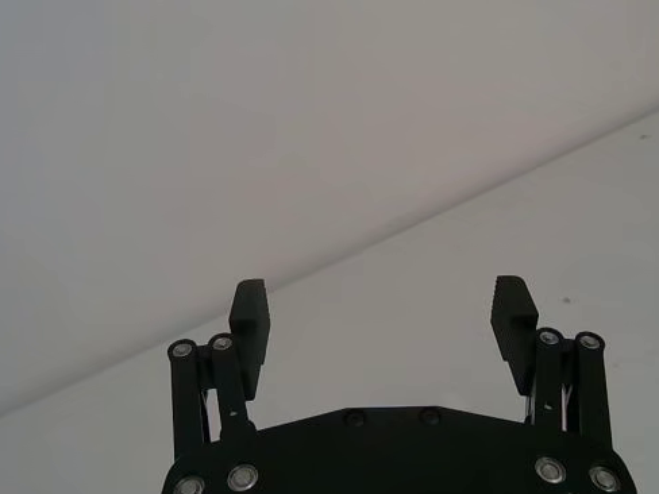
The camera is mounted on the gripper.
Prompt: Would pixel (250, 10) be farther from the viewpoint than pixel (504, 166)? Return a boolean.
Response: False

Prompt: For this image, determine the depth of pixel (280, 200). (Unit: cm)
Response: Looks like 44.9 centimeters.

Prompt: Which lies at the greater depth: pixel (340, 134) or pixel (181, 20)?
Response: Pixel (340, 134) is the more distant one.

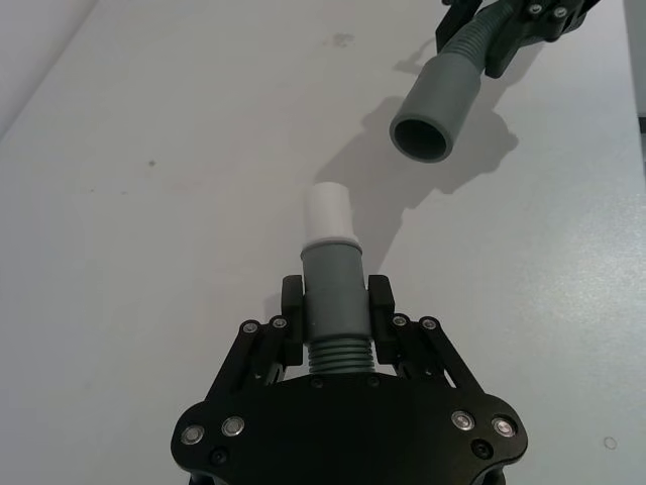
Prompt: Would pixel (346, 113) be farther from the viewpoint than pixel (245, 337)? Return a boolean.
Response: True

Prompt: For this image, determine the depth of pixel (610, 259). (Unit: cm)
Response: Looks like 23.5 centimeters.

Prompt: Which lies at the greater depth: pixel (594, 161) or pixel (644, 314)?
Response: Pixel (594, 161) is the more distant one.

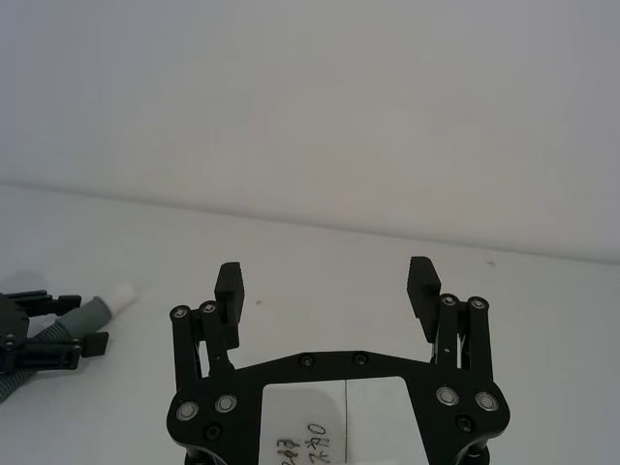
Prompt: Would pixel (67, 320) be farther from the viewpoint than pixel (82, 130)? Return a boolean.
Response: False

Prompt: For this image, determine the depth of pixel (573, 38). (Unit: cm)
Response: Looks like 33.4 centimeters.

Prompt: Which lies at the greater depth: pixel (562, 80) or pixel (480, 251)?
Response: Pixel (480, 251) is the more distant one.

